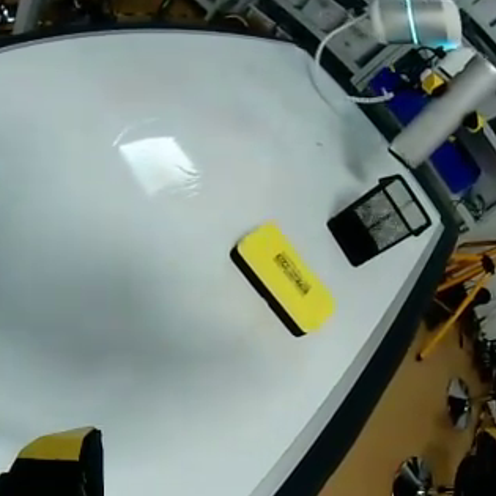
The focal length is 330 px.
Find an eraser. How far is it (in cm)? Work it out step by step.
Pixel: (287, 279)
Endpoints: (247, 232), (320, 326)
Size in pixels = √((320 - 247)² + (326 - 232)²) = 119 px
True size ≈ 11.3 cm
Distance from the camera = focal length · true size / size in pixels = 330 · 11.3 / 119 = 31.3 cm
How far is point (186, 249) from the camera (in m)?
0.286
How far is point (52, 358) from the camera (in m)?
0.184
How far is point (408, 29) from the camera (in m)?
0.396
